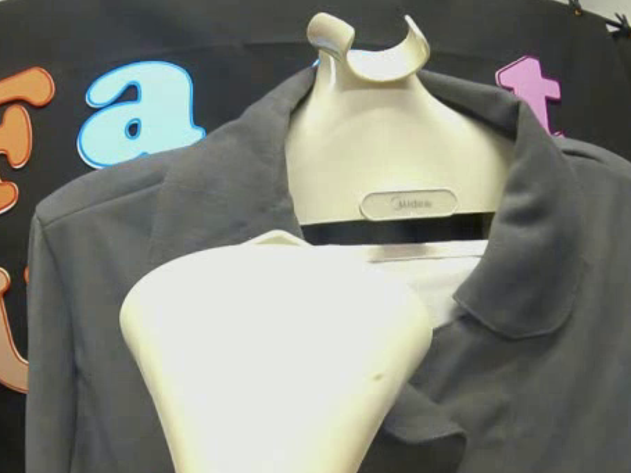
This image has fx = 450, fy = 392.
Please estimate how far the spot at pixel x=250, y=416 lies from the spot at pixel x=623, y=358. Use cm.
Around 24.2 centimeters, point to point.
Can you tell me whether the spot at pixel x=309, y=398 or the spot at pixel x=481, y=386 is closer to the camera?
The spot at pixel x=309, y=398 is closer to the camera.
Tell me the distance between the spot at pixel x=481, y=463 and the spot at pixel x=309, y=398. Use cm.
roughly 17.2 centimeters
